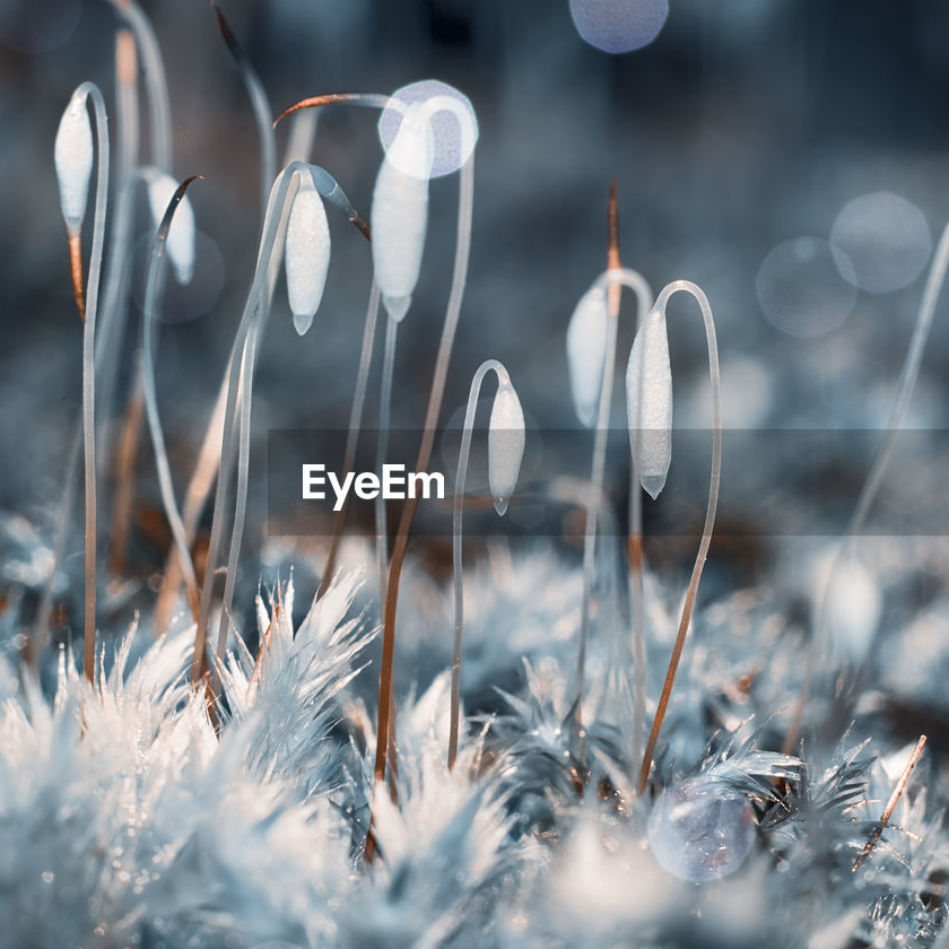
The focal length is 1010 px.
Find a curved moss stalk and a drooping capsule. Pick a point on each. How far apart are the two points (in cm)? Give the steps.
Curved moss stalk: pixel (424, 460), depth ≈ 2.0 cm
Drooping capsule: pixel (402, 210), depth ≈ 1.8 cm
Difference across the image ≈ 0.4 cm
Depth difference = 2.0 − 1.8 = 0.2 cm
Distance = √(difference across the image² + depth difference²) = √(0.4² + 0.2²) = 0.4 cm
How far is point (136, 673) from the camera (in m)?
0.020
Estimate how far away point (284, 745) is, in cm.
2.0
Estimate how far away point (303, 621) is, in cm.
2.2
